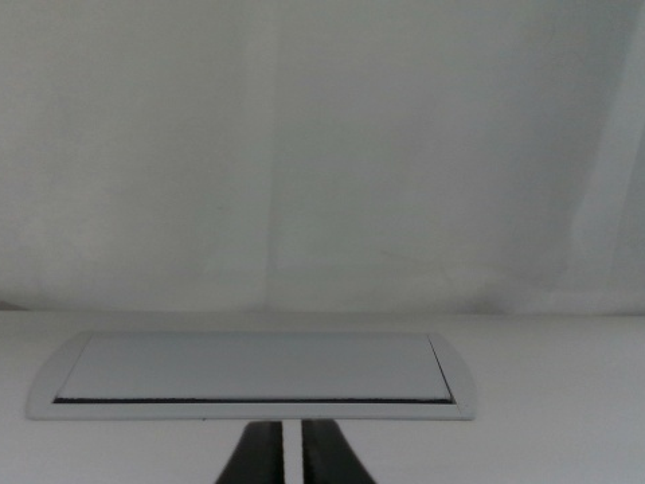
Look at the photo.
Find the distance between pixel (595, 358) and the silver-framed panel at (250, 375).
293 mm
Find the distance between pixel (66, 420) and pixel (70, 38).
287 mm
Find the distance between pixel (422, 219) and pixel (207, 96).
218 mm
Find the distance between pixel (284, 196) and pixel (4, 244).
259 mm
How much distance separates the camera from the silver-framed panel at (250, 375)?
479 mm
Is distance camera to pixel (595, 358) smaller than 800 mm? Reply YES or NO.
YES
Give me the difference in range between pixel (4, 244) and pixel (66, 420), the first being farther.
124 mm
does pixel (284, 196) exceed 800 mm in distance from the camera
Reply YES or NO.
NO
